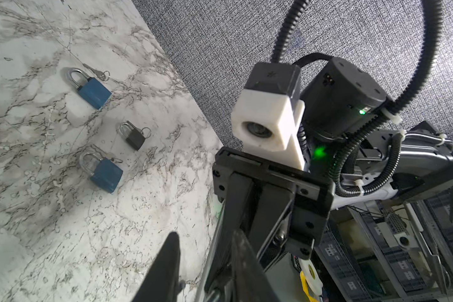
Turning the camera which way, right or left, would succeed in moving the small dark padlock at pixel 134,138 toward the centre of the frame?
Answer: Left.
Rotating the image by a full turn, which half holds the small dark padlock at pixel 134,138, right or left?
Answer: Left.
